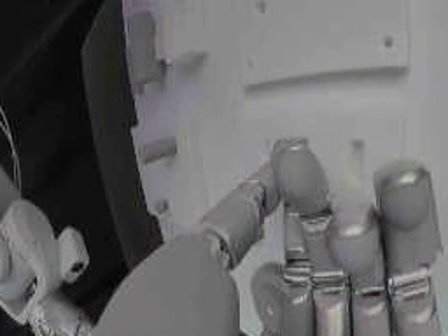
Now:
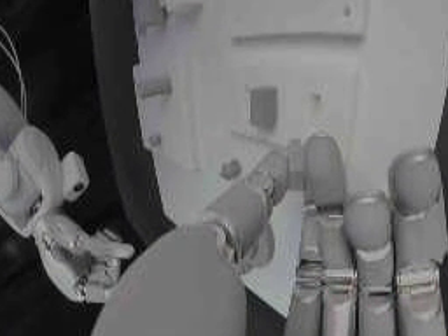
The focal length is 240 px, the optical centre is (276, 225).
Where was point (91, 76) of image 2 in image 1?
[90, 140]
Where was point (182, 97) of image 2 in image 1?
[190, 157]
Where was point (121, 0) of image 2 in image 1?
[115, 59]
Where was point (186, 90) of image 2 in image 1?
[193, 150]
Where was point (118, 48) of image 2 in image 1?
[114, 110]
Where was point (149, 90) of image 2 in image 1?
[151, 153]
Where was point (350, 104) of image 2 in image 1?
[399, 149]
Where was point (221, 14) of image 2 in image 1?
[229, 61]
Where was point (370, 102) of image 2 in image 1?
[420, 144]
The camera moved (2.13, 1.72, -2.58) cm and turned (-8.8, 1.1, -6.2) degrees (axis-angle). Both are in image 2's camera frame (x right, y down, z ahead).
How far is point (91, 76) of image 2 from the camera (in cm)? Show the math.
Same point in image 1: (90, 140)
Lens distortion: too large to triangulate
Depth ≈ 88.2 cm
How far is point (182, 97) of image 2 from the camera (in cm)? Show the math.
Same point in image 1: (190, 157)
Lens distortion: too large to triangulate
Depth ≈ 22.8 cm
